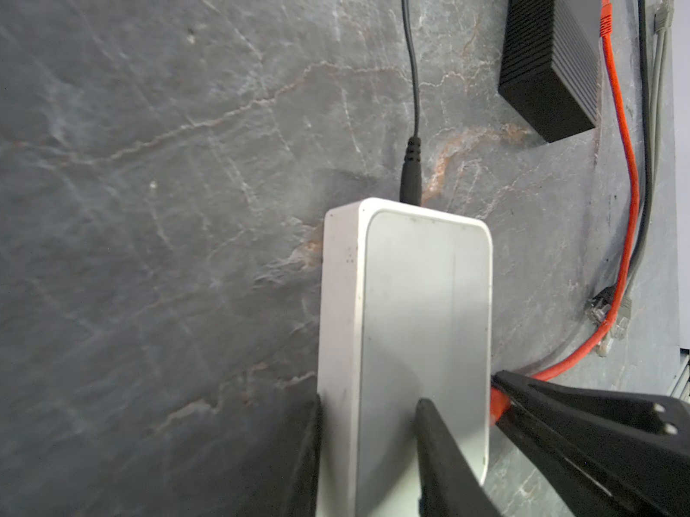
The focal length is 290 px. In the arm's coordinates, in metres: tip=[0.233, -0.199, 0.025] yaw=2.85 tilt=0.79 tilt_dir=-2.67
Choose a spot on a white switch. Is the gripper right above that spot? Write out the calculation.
White switch: at (426, 313)
Going straight down, the gripper lands at: (358, 422)
Gap right in the picture ≈ 0.019 m
Gap up in the picture ≈ 0.032 m
Picture right, in the arm's axes = (cos(yaw), sin(yaw)) = (cos(2.85), sin(2.85)) = (-0.958, 0.287)
Picture up, in the arm's axes = (-sin(yaw), cos(yaw)) = (-0.287, -0.958)
Move = gap right * picture right + gap up * picture up = 0.019 * (-0.958, 0.287) + 0.032 * (-0.287, -0.958) = (-0.027, -0.025) m
New position = tip + move = (0.233, -0.199) + (-0.027, -0.025) = (0.206, -0.224) m
Length of the move = sqrt((-0.027)^2 + (-0.025)^2) = 0.037 m
Lined up (within 0.02 m)? 0.037 >= 0.02, so no
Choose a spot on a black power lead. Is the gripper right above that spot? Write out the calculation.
Black power lead: at (410, 179)
Going straight down, the gripper lands at: (358, 422)
Gap right in the picture ≈ 0.025 m
Gap up in the picture ≈ 0.079 m
Picture right, in the arm's axes = (cos(yaw), sin(yaw)) = (cos(2.85), sin(2.85)) = (-0.958, 0.287)
Picture up, in the arm's axes = (-sin(yaw), cos(yaw)) = (-0.287, -0.958)
Move = gap right * picture right + gap up * picture up = 0.025 * (-0.958, 0.287) + 0.079 * (-0.287, -0.958) = (-0.047, -0.069) m
New position = tip + move = (0.233, -0.199) + (-0.047, -0.069) = (0.186, -0.268) m
Length of the move = sqrt((-0.047)^2 + (-0.069)^2) = 0.083 m
Lined up (within 0.02 m)? 0.083 >= 0.02, so no
